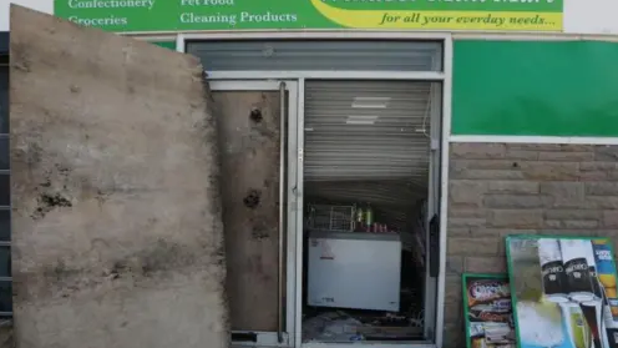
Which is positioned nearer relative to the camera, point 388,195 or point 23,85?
point 23,85

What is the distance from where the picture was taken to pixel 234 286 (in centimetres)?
429

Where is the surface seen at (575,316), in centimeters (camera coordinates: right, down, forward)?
(194, 104, 380)

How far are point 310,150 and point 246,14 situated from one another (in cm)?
120

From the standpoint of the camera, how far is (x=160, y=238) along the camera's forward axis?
347cm

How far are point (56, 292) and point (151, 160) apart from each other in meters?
0.99

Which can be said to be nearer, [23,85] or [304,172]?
[23,85]

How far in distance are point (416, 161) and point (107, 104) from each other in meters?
2.44

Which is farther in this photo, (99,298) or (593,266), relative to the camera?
(593,266)

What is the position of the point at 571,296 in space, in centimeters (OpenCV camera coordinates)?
(194, 90, 385)

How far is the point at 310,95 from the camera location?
14.1 ft

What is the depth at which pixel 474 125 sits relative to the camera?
409 cm

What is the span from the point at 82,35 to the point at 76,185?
93cm

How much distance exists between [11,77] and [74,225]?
3.01ft

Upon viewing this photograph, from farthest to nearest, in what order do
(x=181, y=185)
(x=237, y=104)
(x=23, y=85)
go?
(x=237, y=104) → (x=181, y=185) → (x=23, y=85)

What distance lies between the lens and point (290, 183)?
4.21 meters

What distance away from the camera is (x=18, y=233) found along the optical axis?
3.02 meters

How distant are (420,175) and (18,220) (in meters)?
2.95

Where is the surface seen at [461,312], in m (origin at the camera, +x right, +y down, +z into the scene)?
(1.20, 1.09, 4.11)

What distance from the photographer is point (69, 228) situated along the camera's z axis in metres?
3.17

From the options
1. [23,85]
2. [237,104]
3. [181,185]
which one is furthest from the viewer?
[237,104]

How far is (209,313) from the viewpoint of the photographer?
3.63 meters

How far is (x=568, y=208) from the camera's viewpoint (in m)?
4.09
